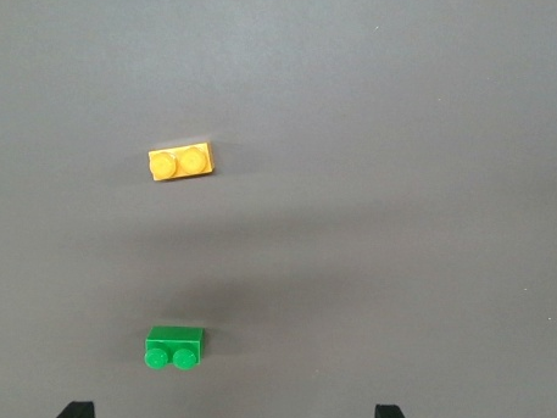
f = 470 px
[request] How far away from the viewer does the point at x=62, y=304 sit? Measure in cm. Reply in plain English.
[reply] The point at x=62, y=304 is at a depth of 55.2 cm.
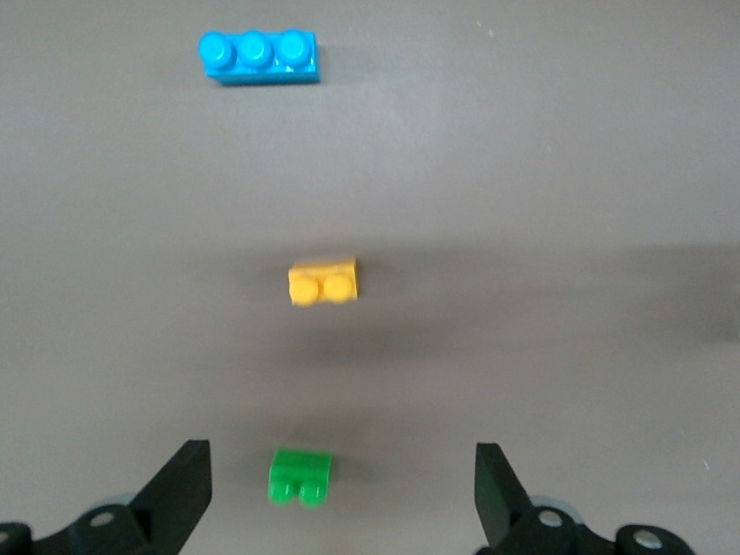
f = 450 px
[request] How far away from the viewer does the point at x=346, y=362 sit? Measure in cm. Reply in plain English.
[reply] The point at x=346, y=362 is at a depth of 47.7 cm.
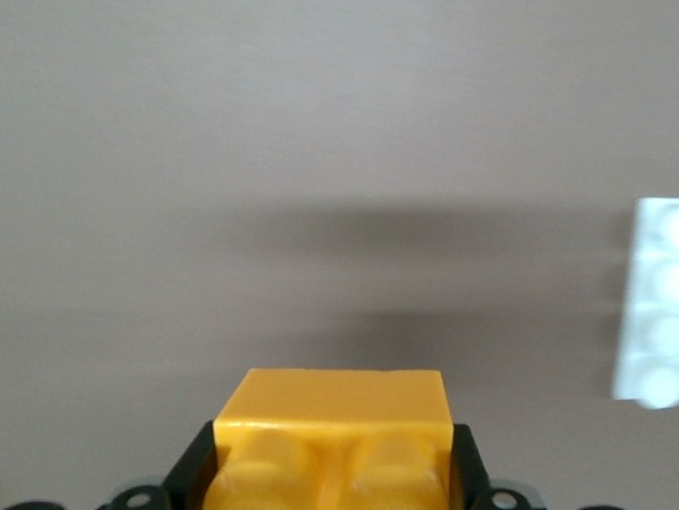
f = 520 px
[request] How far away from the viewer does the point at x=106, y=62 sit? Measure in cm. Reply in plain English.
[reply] The point at x=106, y=62 is at a depth of 28.7 cm.
